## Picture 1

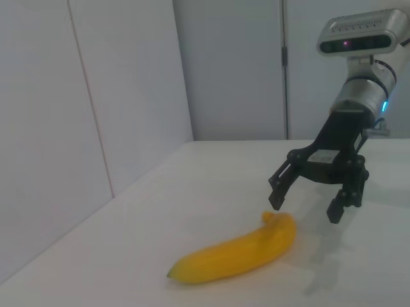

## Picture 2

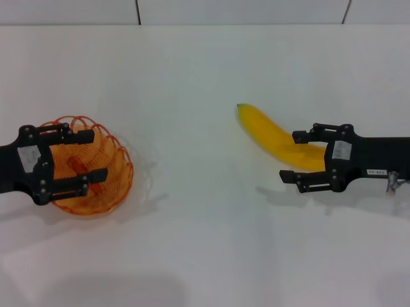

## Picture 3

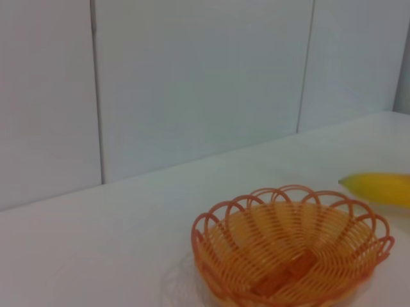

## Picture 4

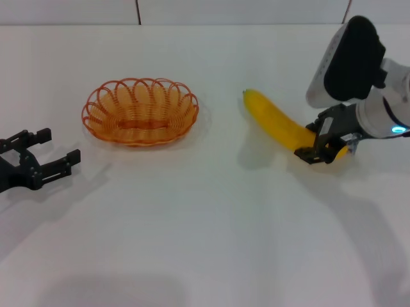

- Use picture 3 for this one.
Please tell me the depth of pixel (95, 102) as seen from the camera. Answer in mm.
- Roughly 438 mm.
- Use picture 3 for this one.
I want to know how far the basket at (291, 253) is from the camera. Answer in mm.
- Maybe 344 mm.
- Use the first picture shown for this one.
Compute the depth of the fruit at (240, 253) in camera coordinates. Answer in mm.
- Looks like 444 mm.
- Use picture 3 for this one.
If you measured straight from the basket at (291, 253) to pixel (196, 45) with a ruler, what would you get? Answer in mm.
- Estimated: 289 mm.
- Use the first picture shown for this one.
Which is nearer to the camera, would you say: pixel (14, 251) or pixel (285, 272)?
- That would be pixel (285, 272).
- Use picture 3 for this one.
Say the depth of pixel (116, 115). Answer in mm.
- It's 460 mm away.
